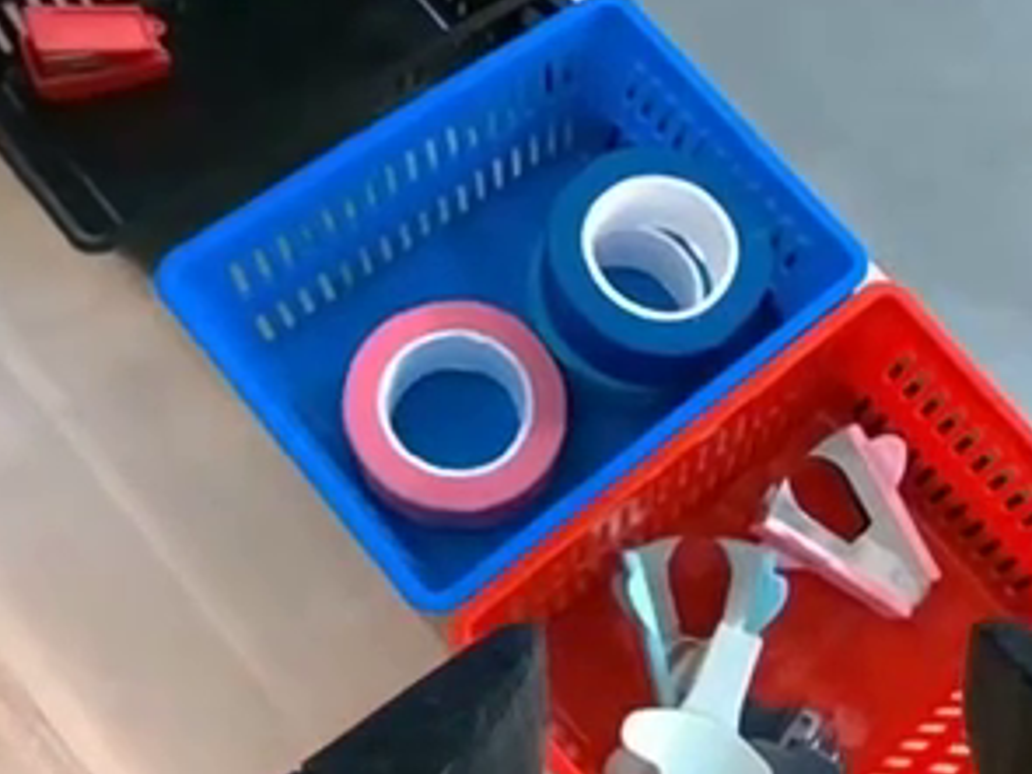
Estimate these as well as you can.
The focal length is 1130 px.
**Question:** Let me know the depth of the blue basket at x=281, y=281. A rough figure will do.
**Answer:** 31 centimeters

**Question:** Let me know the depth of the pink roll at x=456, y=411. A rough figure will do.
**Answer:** 33 centimeters

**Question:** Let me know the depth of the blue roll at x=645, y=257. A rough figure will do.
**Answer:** 33 centimeters

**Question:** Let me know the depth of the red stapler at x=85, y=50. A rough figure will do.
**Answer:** 33 centimeters

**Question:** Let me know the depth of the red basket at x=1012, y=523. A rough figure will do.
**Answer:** 32 centimeters

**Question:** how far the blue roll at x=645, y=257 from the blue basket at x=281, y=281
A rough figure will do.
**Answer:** 10 centimeters

